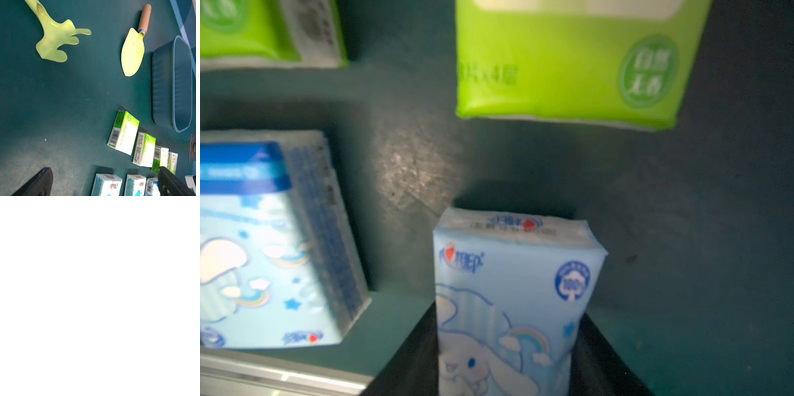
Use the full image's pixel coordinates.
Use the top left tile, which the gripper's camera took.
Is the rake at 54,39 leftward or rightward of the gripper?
left
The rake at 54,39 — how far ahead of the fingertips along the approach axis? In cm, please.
10.8 centimeters
